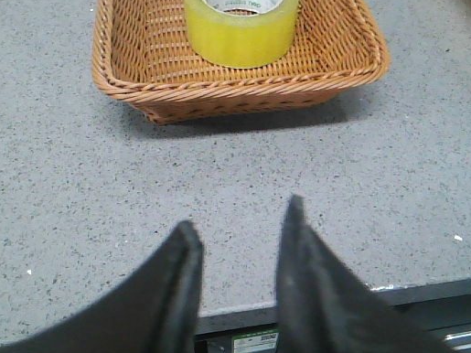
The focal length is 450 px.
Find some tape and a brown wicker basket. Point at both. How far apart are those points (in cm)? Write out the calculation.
Tape: pixel (240, 2), depth ≈ 48.0 cm
Brown wicker basket: pixel (146, 66), depth ≈ 43.8 cm
Gap in the image plane ≈ 11.8 cm
Depth gap = 48.0 - 43.8 = 4.2 cm
Straight-line distance = √(gap in the image plane² + depth gap²) = √(11.8² + 4.2²) = 12.5 cm
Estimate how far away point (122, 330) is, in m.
0.068
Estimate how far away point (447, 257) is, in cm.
33.4
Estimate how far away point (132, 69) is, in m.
0.406
